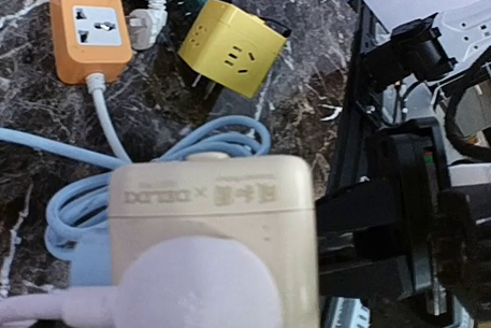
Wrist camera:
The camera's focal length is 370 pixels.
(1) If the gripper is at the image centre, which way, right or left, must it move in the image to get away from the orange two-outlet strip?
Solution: Right
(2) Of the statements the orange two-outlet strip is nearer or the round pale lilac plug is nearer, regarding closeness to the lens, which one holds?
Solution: The round pale lilac plug is nearer
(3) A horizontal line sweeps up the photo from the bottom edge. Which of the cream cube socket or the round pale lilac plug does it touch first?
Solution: The round pale lilac plug
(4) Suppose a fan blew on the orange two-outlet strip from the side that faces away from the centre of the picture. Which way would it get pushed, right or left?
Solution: Right
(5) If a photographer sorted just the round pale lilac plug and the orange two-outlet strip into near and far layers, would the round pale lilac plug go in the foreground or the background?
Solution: The foreground
